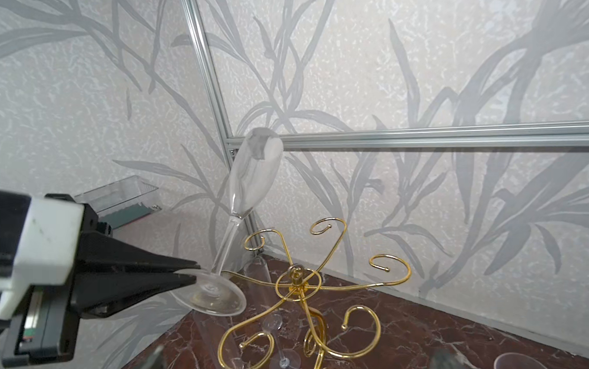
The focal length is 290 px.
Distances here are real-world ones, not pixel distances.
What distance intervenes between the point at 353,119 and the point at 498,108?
0.916ft

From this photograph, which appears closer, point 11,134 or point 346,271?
point 11,134

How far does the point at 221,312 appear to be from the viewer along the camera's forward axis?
0.844ft

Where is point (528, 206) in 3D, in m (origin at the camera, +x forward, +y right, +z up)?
(0.529, 0.425, -0.037)

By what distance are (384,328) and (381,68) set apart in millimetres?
531

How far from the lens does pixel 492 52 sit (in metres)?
0.48

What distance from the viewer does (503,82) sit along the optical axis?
19.26 inches

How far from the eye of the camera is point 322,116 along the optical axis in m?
0.73

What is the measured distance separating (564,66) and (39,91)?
96.2cm

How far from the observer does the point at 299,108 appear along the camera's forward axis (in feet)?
2.52

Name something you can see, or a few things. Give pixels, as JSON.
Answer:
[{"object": "wine glass rack", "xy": [296, 280]}]

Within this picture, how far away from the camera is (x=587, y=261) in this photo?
50.1 centimetres

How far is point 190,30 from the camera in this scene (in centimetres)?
86.8

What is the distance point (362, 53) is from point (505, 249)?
471 millimetres

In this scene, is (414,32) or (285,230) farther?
(285,230)

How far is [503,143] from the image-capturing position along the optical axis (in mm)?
482

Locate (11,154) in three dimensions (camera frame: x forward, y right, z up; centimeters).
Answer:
(59.7, -58.0, 5.7)

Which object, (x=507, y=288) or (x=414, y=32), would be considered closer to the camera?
(x=414, y=32)
